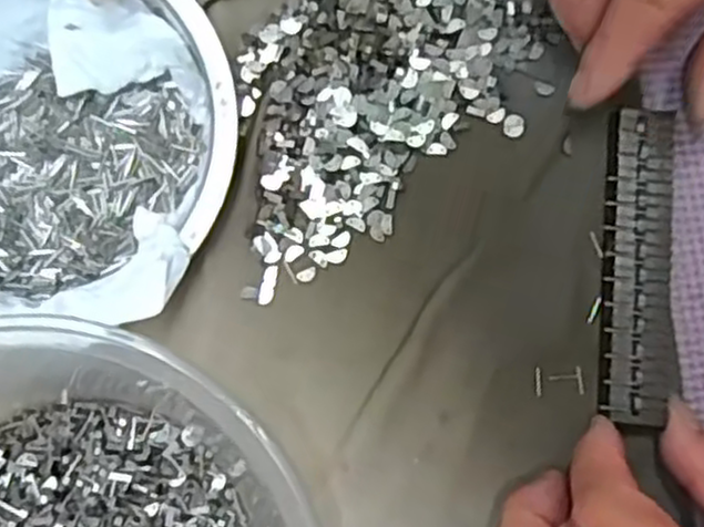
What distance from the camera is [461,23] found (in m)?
0.28

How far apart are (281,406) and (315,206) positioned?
0.06 m

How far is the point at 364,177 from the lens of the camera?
26.8cm

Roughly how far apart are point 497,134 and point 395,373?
0.08 meters

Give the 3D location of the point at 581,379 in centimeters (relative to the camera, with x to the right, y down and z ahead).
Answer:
(7.2, 3.6, 26.6)

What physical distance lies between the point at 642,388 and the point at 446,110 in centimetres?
10.6

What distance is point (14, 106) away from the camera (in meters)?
0.26

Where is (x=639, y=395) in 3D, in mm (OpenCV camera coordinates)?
(87, 40, 259)

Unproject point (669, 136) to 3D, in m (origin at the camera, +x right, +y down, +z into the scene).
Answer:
(0.100, -0.040, 0.272)

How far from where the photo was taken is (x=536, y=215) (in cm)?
27.3

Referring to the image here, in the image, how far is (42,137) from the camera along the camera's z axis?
0.26 metres

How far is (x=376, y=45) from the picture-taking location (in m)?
0.27

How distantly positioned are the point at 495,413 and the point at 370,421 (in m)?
0.04

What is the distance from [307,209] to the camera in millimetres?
263

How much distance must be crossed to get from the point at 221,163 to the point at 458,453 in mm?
115

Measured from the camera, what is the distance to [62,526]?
23.5 cm

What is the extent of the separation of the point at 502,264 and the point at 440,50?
0.237ft

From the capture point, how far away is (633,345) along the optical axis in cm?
26.0
